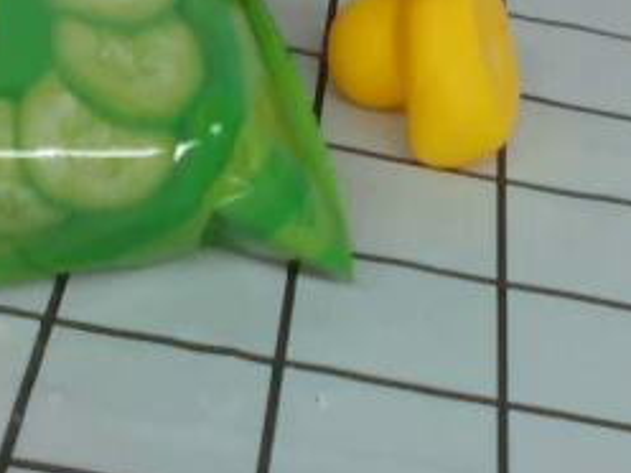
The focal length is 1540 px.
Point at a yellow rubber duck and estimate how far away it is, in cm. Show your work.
Location: (423, 47)
Opposite edges: (354, 101), (513, 40)
Apparent span = sqrt((513 - 354)^2 + (101 - 40)^2) = 170 px
Actual span: about 4.3 cm
Distance from the camera = focal length * actual span / apparent span = 1540 * 4.3 / 170 = 39.0 cm
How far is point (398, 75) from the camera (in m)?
0.382
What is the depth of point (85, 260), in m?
0.316
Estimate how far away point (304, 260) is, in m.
0.347
